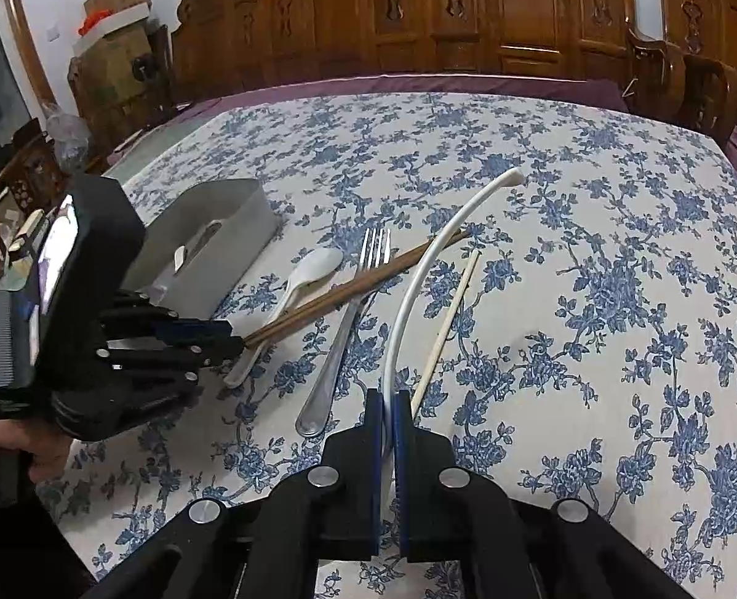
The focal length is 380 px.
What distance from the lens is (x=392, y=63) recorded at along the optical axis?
1.169 meters

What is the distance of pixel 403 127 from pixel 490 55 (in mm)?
814

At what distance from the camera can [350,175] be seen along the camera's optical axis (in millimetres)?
436

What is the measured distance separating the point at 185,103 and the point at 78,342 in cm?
207.7

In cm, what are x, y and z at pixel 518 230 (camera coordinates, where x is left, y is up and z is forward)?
(-13.2, 6.2, 31.4)

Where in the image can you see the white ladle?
[421, 276]

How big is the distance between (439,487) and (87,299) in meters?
0.147

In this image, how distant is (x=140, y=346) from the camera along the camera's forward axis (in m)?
0.201

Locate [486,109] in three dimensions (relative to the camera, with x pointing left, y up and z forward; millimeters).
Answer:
(-182, 300, 524)

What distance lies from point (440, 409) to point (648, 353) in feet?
0.498

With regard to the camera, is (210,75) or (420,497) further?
(210,75)

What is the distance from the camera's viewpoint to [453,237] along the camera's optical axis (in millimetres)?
317

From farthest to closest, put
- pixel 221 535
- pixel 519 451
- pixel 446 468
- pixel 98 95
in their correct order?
pixel 98 95 → pixel 519 451 → pixel 446 468 → pixel 221 535

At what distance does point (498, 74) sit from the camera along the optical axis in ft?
3.329

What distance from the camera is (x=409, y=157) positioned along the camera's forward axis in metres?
0.440

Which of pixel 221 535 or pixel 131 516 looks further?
pixel 131 516

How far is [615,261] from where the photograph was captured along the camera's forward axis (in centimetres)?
26.8

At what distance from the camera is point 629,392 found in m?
0.193
